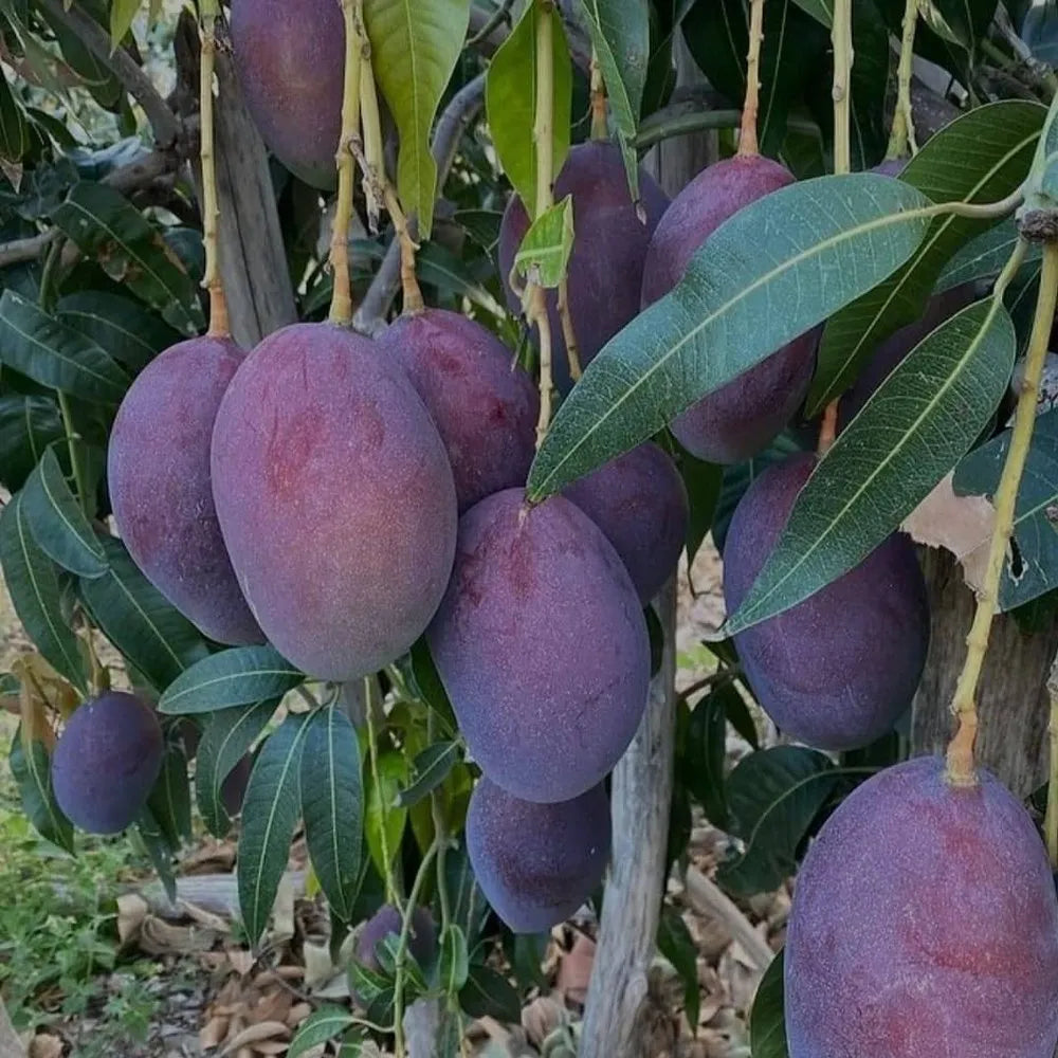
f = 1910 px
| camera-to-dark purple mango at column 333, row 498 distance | 66.2 centimetres |
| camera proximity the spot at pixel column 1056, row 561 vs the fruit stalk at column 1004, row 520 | the fruit stalk at column 1004, row 520 |
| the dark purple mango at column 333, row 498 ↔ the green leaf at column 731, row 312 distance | 15.1 centimetres |
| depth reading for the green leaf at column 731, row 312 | 62.5 centimetres |
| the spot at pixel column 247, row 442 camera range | 66.9 centimetres |
